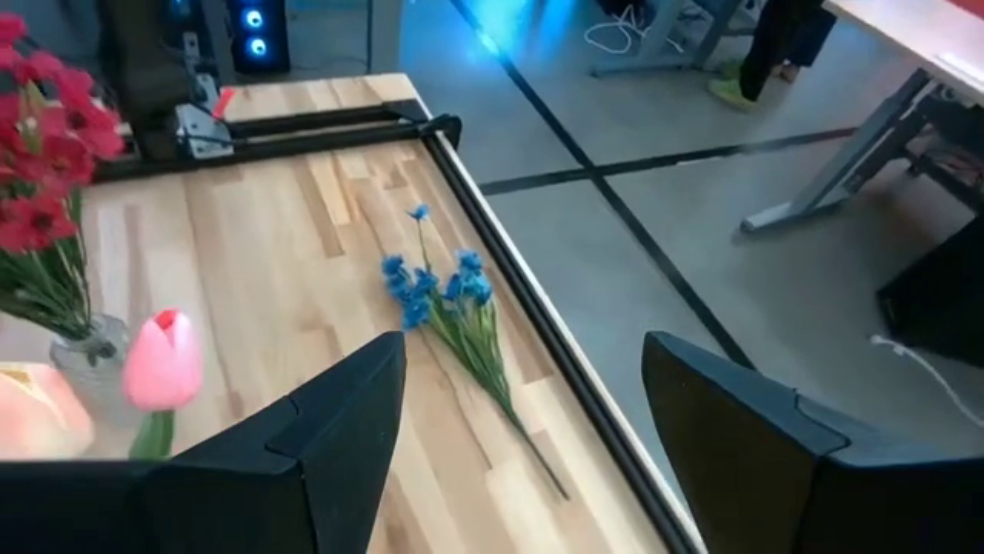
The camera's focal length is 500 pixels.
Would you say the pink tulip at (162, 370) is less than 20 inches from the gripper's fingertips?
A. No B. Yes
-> B. Yes
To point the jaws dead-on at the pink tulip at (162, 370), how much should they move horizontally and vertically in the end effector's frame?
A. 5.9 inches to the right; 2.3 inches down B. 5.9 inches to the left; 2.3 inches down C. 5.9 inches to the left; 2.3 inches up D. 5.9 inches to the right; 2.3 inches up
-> B. 5.9 inches to the left; 2.3 inches down
